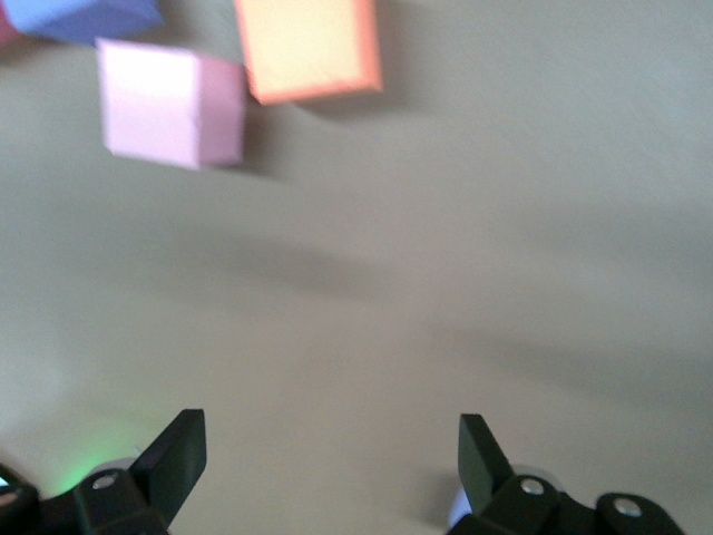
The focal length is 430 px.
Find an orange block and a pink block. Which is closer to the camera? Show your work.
Orange block: at (308, 49), depth ≈ 22.0 cm
Pink block: at (172, 100), depth ≈ 24.3 cm
Comparison: 22.0 < 24.3
Closer to the camera: orange block
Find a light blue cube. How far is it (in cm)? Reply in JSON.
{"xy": [75, 21], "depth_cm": 25.6}
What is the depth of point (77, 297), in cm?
38.2
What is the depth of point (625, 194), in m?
0.269
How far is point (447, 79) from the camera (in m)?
0.266
